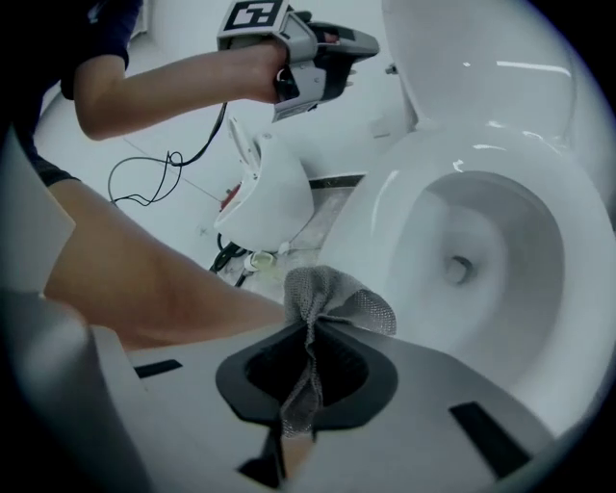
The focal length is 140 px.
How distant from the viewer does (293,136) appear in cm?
89.0

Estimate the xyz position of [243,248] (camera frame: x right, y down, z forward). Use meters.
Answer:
(-0.630, 0.013, 1.285)

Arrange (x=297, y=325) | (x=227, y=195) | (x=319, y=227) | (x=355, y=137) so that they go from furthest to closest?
(x=227, y=195), (x=319, y=227), (x=355, y=137), (x=297, y=325)

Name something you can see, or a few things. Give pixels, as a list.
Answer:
- grey mesh cloth (331, 293)
- bowl (486, 255)

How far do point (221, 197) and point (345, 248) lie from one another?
4.828ft

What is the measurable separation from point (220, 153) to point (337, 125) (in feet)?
3.507

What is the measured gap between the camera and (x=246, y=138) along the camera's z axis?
1.977 ft

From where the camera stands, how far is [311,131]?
2.566 feet

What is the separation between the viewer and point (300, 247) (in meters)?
0.900

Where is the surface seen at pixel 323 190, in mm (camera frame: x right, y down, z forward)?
(107, -472, 1150)

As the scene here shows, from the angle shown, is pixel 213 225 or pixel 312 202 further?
pixel 213 225

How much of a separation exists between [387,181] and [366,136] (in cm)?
68.2

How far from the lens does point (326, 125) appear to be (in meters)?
0.695

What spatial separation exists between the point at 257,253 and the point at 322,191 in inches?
27.95

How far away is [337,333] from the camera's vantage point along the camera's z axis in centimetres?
8.1

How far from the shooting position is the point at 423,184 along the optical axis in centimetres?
17.4

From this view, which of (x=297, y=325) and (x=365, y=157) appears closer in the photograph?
(x=297, y=325)

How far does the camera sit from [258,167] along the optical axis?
68.8 centimetres
